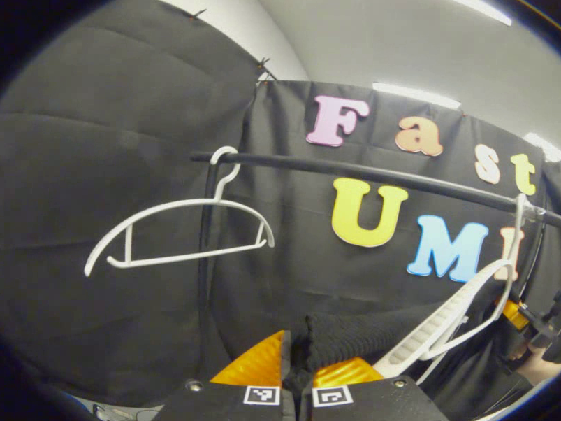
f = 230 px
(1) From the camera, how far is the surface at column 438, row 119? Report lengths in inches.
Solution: 34.4 in.
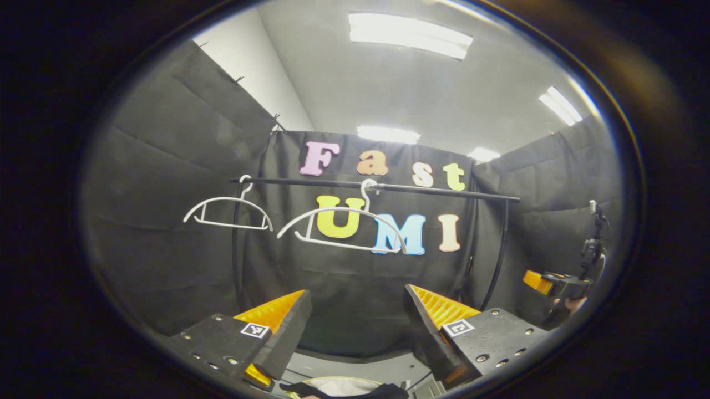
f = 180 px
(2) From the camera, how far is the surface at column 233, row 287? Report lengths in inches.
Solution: 34.9 in.
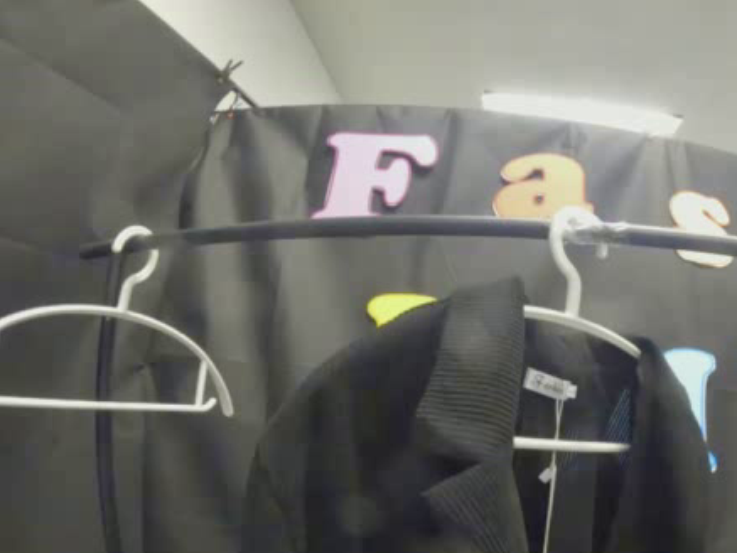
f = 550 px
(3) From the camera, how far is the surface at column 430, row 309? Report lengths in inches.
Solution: 12.8 in.
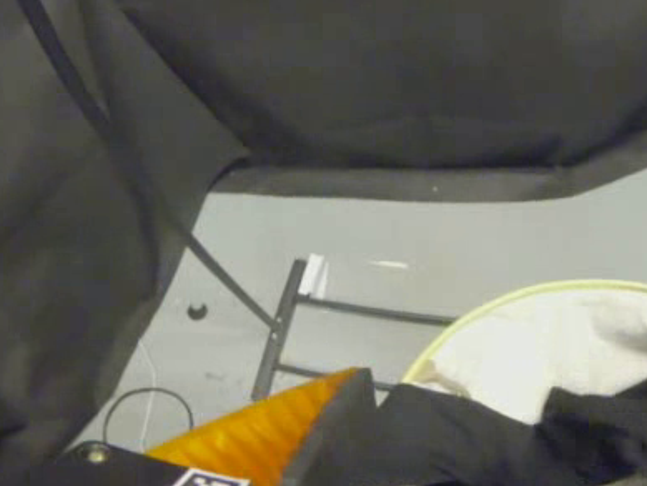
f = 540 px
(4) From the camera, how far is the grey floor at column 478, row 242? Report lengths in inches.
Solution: 46.0 in.
